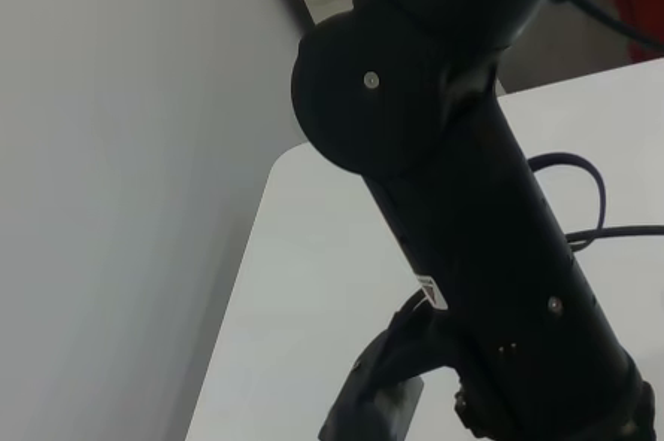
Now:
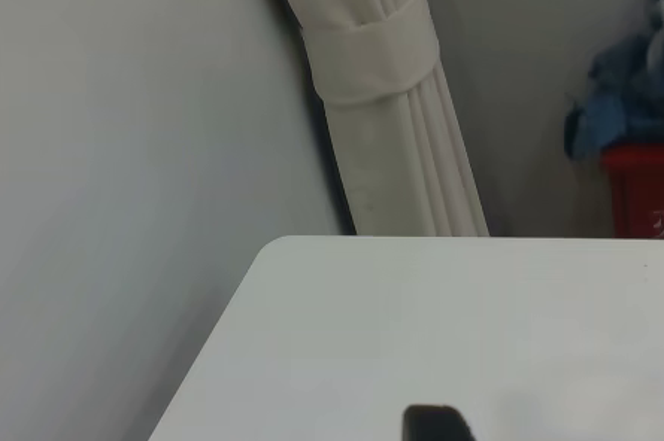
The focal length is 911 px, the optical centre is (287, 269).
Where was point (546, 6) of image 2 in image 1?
out of view
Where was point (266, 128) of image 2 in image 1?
[247, 37]
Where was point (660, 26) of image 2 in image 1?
out of view
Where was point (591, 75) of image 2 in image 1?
out of view
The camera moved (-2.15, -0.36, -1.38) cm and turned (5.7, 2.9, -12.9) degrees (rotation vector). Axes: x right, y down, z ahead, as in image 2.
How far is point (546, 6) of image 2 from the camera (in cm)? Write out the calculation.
Match in image 1: out of view, so can't triangulate
Estimated depth ≈ 107.4 cm
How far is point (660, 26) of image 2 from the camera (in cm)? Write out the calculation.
Match in image 1: out of view, so can't triangulate
Estimated depth ≈ 99.4 cm
